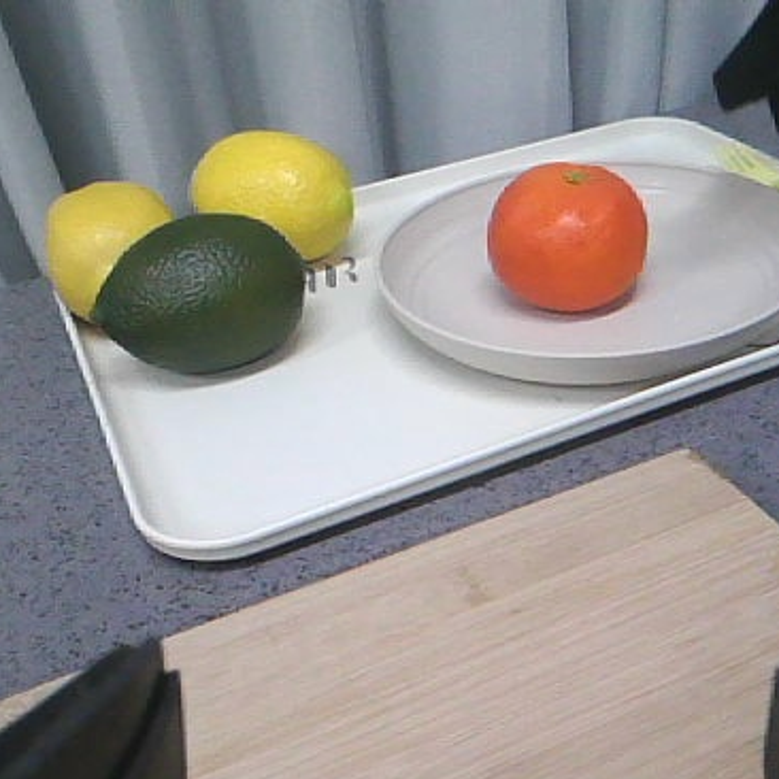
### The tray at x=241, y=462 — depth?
404 millimeters

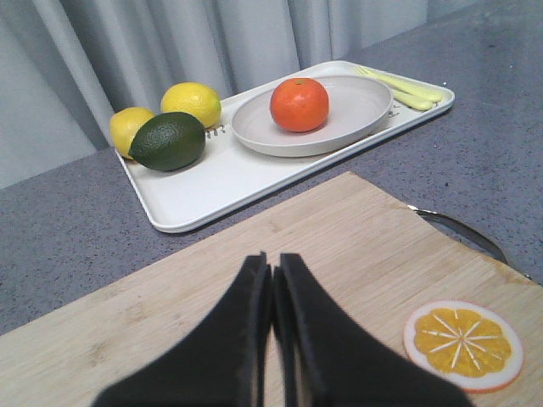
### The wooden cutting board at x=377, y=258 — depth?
292 millimeters

